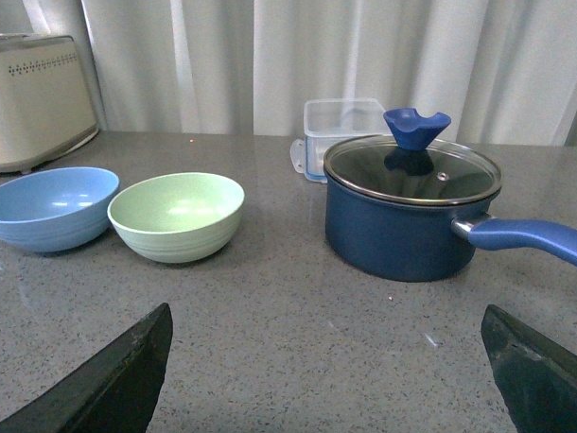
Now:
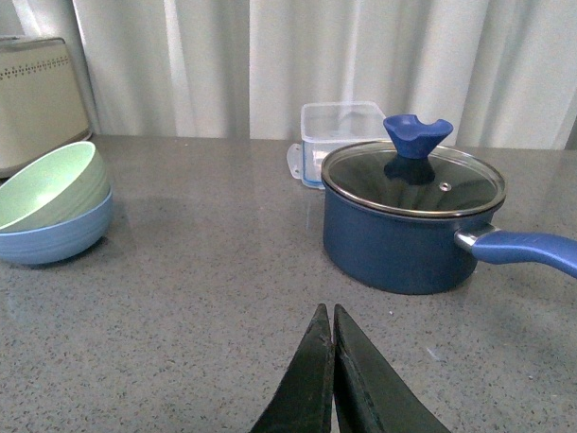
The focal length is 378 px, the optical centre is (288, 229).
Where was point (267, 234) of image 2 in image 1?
[270, 225]
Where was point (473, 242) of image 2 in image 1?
[469, 229]
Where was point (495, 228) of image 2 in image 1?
[491, 216]
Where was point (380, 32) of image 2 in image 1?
[382, 30]
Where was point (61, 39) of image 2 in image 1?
[70, 37]
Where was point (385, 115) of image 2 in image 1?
[386, 110]
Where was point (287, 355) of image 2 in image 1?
[290, 336]
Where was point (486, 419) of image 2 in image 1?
[480, 395]
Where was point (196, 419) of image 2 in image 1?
[203, 394]
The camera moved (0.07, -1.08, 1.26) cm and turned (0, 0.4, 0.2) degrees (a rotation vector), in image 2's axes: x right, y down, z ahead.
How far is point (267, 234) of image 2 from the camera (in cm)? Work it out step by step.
Same point in image 1: (270, 225)
Lens distortion: small
With the camera's turn undone = (270, 225) rotated by (0, -0.4, -0.2) degrees = (267, 225)
Disparity in y = 225 - 234 = -9 px, too small to triangulate
Depth ≈ 43.9 cm
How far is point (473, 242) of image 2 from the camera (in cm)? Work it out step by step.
Same point in image 1: (469, 229)
Lens distortion: small
With the camera's turn undone = (469, 229) rotated by (0, -0.4, -0.2) degrees = (466, 228)
Disparity in y = 228 - 242 = -14 px
Pixels from centre = 228 - 229 = -1 px
Depth = (focal length × move down - pixels from centre × move ahead) / disparity = (378 × (-1.08) - (-1) × 1.26) / (-14) = (-408.24 - (-1.26)) / (-14) = -406.98 / (-14) = 29.1 cm
